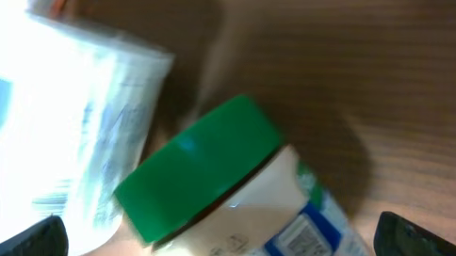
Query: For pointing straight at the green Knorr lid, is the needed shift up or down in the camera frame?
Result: up
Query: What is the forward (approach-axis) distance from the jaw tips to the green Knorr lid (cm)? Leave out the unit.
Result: 0.7
